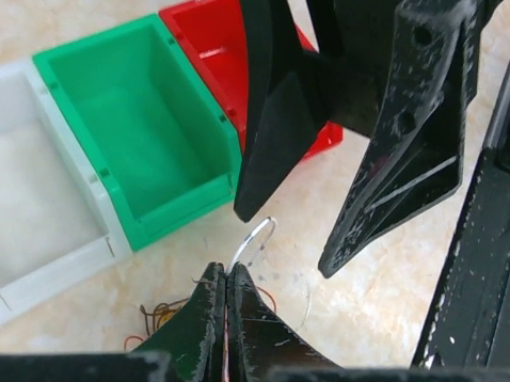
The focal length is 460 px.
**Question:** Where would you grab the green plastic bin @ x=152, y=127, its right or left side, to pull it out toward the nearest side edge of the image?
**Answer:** left

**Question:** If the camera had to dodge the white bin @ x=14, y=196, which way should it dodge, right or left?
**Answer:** right

